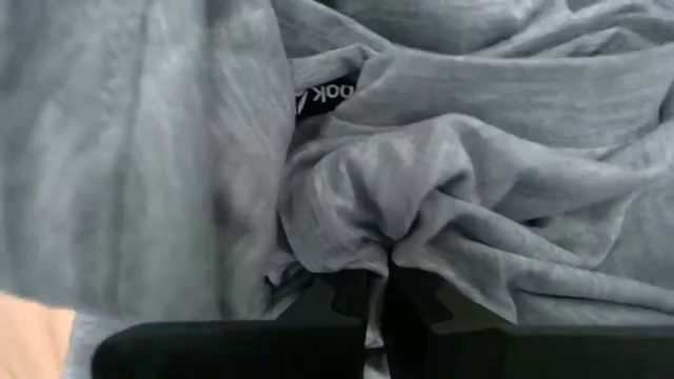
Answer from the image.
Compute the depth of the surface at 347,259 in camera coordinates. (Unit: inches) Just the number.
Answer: 3.6
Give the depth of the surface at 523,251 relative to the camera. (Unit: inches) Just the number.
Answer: 4.3
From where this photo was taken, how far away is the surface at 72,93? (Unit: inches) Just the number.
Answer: 4.4
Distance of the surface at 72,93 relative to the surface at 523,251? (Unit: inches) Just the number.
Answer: 6.2
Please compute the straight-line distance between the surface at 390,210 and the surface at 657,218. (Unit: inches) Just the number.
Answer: 3.6
